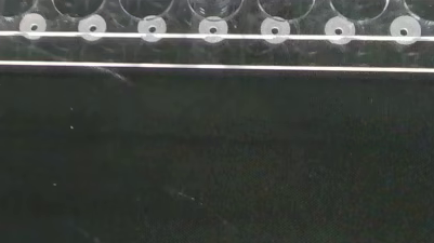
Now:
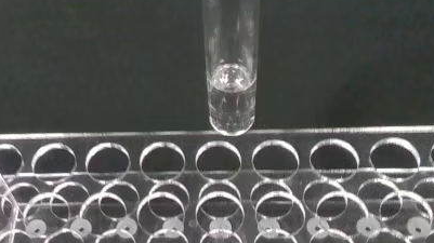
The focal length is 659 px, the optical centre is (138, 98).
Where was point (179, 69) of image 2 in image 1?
out of view
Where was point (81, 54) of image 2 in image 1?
out of view
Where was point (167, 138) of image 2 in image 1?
out of view
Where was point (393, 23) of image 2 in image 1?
out of view
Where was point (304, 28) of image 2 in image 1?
out of view
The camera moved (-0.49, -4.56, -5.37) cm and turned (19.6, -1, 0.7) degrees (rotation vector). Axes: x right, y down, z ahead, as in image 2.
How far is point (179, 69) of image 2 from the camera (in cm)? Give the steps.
In image 1: out of view, so can't triangulate
Depth by eye: about 40.3 cm
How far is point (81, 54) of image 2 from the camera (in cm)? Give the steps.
In image 1: out of view, so can't triangulate
Depth by eye: about 41.8 cm
